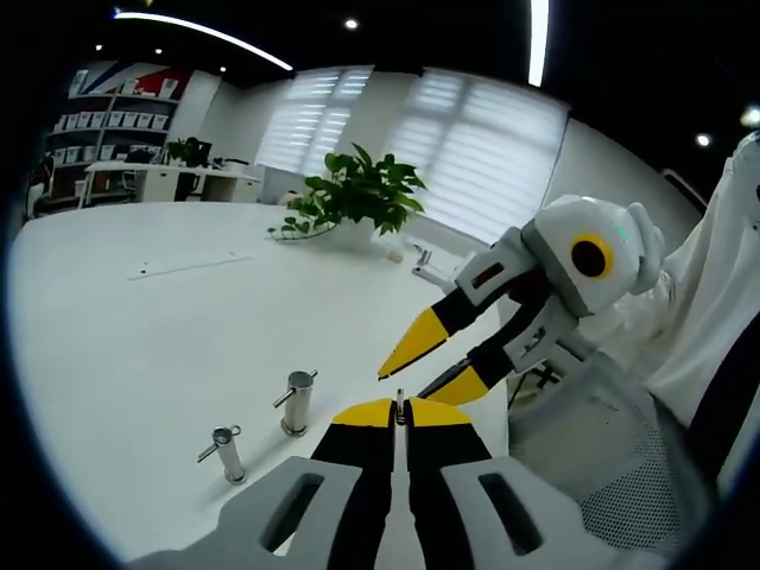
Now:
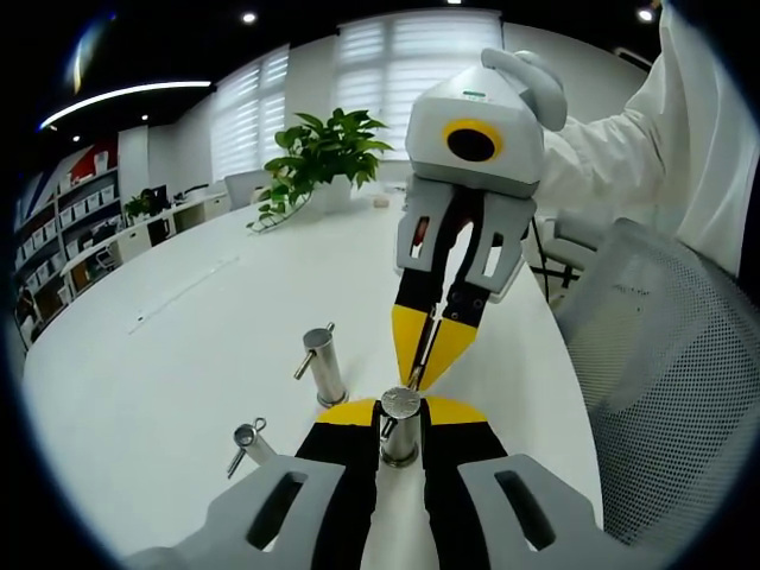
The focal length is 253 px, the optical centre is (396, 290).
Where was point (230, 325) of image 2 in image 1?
[224, 323]
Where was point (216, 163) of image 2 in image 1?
[264, 147]
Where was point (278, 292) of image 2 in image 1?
[275, 311]
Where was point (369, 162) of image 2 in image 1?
[399, 215]
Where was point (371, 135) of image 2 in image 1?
[410, 191]
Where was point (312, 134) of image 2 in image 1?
[359, 169]
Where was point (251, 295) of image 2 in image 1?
[250, 302]
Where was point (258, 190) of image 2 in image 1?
[290, 194]
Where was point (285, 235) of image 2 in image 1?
[299, 254]
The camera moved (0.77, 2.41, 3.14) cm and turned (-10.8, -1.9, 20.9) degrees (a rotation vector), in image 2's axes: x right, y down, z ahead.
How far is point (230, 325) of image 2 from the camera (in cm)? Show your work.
Match in image 1: (224, 323)
Lens distortion: too large to triangulate
Depth by eye: about 25.5 cm
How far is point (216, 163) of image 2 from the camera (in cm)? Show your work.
Match in image 1: (264, 147)
Lens distortion: too large to triangulate
Depth by eye: about 275.2 cm
